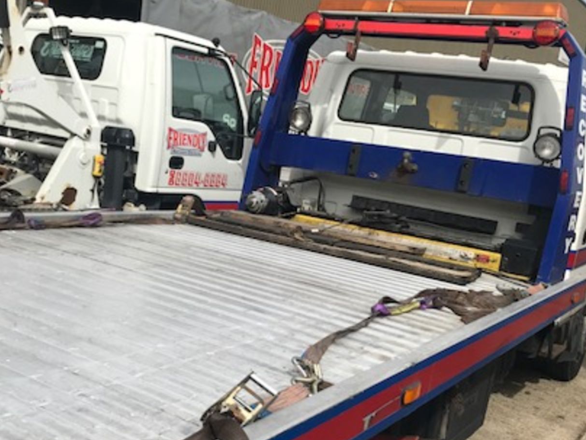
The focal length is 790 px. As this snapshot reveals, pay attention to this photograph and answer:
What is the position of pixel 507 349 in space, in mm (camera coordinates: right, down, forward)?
(1042, 632, 3923)

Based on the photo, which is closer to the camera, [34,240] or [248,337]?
[248,337]

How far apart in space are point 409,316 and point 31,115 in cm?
484

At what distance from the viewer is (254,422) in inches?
80.2

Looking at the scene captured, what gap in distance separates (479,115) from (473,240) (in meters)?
0.92

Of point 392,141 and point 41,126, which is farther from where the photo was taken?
point 41,126

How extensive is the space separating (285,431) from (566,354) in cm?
455

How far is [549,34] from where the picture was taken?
4.87 meters

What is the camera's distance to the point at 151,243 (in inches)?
177

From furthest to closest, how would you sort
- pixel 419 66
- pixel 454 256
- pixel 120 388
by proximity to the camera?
pixel 419 66 > pixel 454 256 > pixel 120 388

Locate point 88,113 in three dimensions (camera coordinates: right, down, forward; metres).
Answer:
(-1.65, -0.86, 6.32)

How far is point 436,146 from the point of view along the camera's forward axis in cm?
566

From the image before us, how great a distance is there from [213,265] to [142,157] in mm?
3021

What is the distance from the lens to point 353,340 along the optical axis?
3.03m

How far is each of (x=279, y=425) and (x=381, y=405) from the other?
62 cm

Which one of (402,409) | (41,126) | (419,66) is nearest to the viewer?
(402,409)

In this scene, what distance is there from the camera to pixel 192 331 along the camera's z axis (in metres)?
2.86

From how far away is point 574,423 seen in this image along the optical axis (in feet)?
18.8

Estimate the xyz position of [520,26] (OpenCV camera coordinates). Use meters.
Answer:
(1.41, -1.20, 5.10)

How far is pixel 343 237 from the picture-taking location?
513cm

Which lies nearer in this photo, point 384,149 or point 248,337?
point 248,337

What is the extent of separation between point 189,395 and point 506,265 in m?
3.15

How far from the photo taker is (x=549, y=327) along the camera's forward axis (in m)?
5.16
